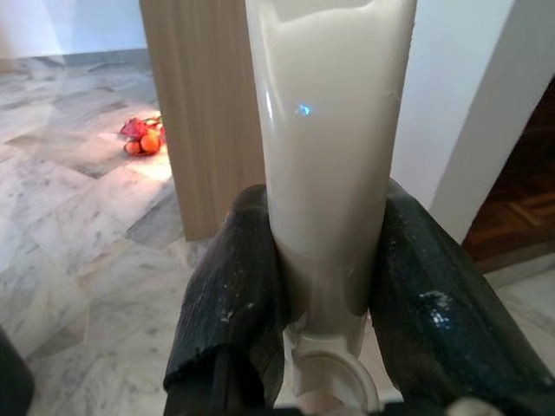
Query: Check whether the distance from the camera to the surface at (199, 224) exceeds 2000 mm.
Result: no
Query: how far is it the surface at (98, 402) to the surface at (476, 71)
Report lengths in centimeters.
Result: 98.1 cm
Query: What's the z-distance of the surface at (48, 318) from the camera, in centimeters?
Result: 91.9 cm, roughly.
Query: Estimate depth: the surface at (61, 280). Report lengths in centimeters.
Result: It's roughly 101.3 cm from the lens.
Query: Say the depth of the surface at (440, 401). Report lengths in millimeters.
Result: It's roughly 79 mm from the lens.
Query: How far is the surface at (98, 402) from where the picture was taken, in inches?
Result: 30.9 in.
